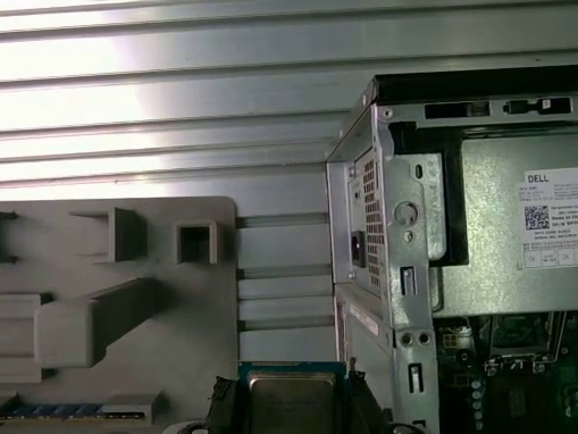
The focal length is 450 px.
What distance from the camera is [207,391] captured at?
0.34m

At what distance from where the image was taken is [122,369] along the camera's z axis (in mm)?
334

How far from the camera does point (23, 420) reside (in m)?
0.31

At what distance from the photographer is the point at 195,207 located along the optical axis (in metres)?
0.34

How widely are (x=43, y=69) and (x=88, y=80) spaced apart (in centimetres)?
3.7

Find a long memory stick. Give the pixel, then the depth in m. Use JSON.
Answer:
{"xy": [52, 409], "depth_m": 0.321}

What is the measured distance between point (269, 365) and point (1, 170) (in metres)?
0.31

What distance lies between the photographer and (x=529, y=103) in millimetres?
188

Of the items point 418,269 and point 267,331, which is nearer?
point 418,269

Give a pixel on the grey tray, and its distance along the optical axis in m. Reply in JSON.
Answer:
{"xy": [75, 319], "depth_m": 0.198}

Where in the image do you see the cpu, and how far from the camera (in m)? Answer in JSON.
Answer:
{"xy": [292, 418], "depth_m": 0.147}

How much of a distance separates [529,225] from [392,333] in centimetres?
7.8

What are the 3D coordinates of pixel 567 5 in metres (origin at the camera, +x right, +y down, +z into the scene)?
(0.222, -0.169, 0.367)

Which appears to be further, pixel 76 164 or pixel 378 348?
pixel 76 164

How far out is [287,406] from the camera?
0.483 feet

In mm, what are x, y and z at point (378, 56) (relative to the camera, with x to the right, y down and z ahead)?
(71, -127, 359)

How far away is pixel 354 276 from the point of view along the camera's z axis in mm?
329

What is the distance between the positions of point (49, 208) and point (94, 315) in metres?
0.17

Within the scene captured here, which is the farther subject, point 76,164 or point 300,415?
point 76,164

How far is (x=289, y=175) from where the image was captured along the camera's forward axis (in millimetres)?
352
